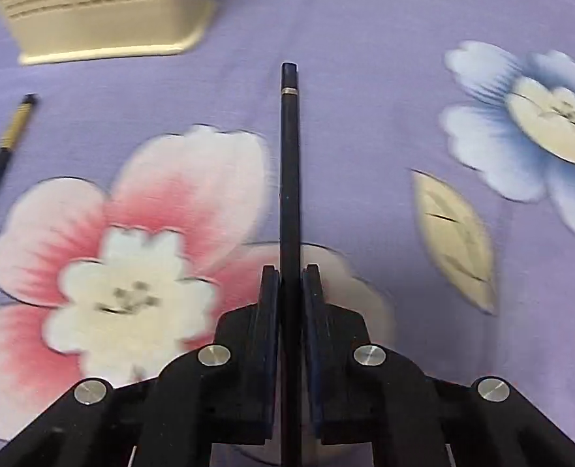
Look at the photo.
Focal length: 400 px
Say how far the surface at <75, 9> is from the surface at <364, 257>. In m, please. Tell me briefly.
Close to 0.199 metres.
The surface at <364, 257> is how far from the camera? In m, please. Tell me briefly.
About 0.138 metres.
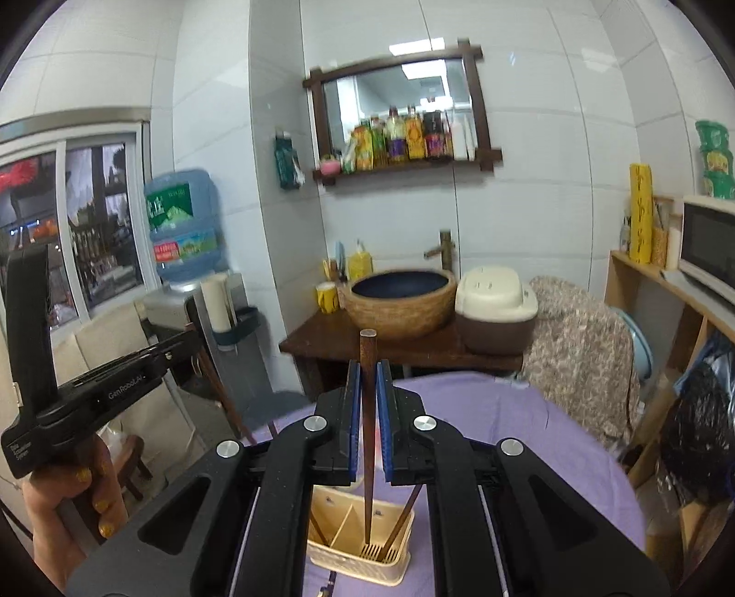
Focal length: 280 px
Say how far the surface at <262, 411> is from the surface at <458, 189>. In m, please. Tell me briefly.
Close to 1.141 metres.
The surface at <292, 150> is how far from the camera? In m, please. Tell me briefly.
About 0.940 metres.
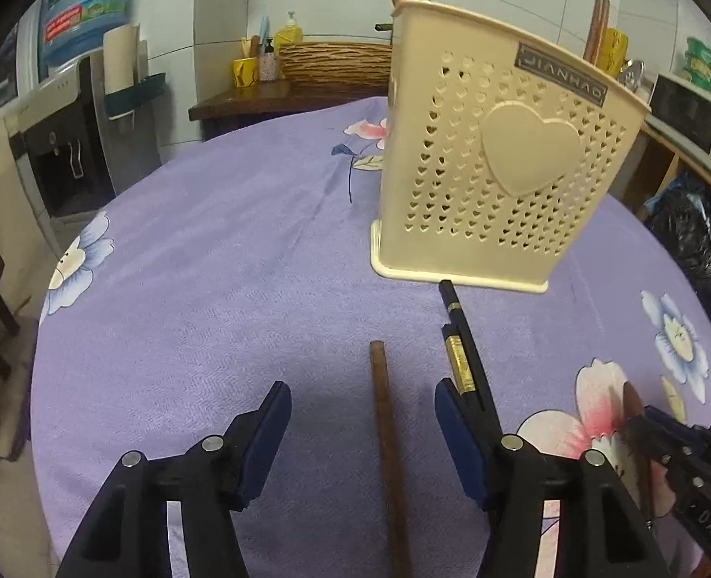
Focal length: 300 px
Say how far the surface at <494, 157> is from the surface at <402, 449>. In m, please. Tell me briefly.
Close to 0.139 metres.
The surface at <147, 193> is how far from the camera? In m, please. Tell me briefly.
About 0.240 metres.
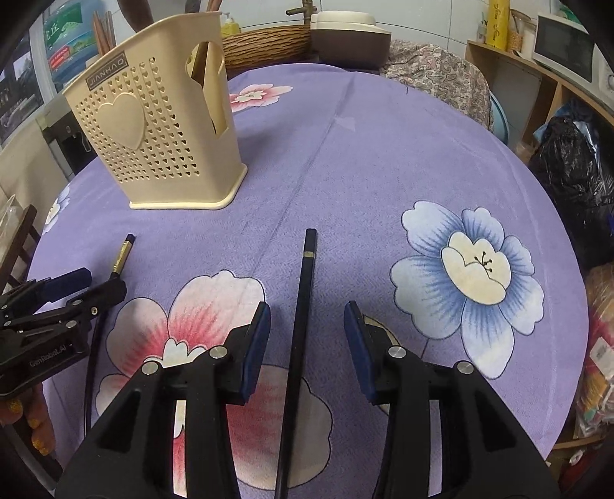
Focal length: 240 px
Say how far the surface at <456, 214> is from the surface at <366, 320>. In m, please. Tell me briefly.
Close to 0.122 metres.
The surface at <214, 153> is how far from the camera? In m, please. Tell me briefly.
About 0.156 metres.
